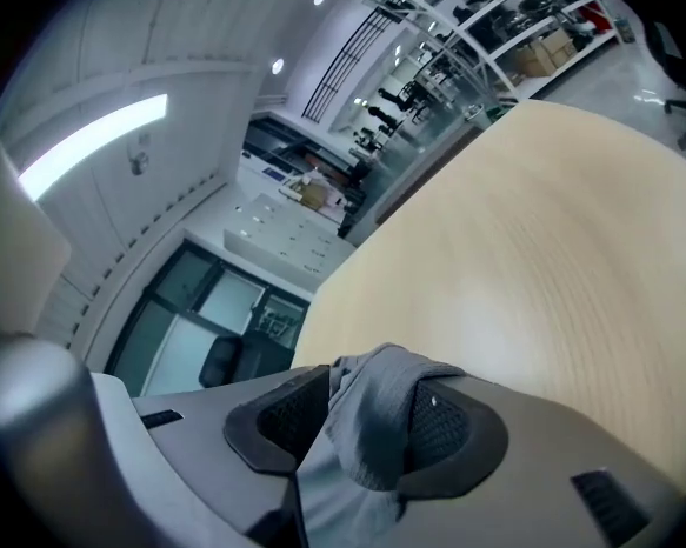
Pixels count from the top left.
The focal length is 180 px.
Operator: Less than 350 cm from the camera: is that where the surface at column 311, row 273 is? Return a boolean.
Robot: true
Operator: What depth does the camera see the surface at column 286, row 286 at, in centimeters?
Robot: About 255.2 cm from the camera.
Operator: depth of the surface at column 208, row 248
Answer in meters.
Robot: The depth is 2.238 m.
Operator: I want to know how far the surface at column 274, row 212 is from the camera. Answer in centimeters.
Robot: It's 234.8 cm away.
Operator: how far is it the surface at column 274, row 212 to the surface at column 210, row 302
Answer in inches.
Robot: Straight line: 59.3 in.
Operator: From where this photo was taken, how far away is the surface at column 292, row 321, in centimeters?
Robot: Somewhere near 264.6 cm.
